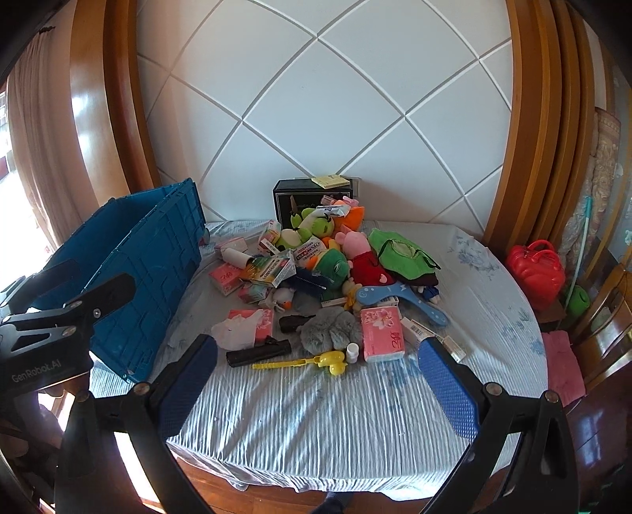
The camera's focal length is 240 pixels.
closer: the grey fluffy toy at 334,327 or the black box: The grey fluffy toy.
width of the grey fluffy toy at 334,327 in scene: 9.4 centimetres.
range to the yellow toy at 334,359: 48.5 centimetres.
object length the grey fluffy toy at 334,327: 13.3 centimetres.
